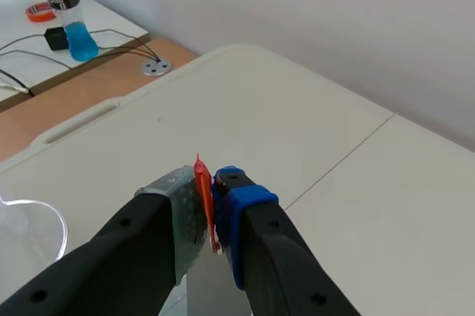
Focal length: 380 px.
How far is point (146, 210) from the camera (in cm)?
9.5
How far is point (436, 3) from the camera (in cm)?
46.4
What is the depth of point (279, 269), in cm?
7.3
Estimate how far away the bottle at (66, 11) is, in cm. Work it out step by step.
True size: about 5.7 cm
Edges: (57, 15), (80, 5)
Size in the image = sqrt((80 - 57)^2 + (15 - 5)^2) = 25 px
Distance = focal length * true size / size in the image = 380 * 5.7 / 25 = 86.6 cm
